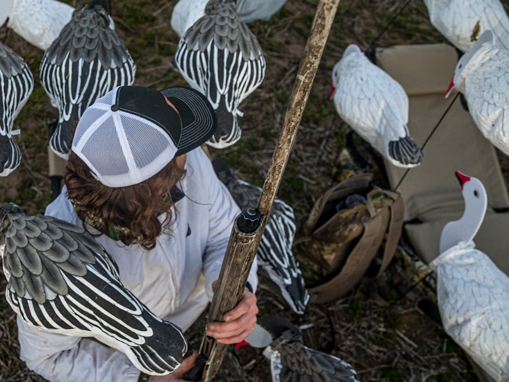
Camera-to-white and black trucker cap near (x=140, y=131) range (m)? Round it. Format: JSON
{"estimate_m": 1.3}

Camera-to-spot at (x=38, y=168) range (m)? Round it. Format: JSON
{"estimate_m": 2.4}

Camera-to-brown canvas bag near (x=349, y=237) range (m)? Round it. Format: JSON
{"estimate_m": 1.9}

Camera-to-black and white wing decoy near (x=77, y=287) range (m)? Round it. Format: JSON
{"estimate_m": 1.2}

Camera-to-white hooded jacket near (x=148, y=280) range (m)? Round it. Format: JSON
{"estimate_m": 1.5}

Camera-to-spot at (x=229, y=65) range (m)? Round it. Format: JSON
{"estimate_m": 1.7}

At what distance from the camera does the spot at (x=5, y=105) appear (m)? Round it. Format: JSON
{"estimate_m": 1.6}

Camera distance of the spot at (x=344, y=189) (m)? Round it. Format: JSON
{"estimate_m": 2.1}

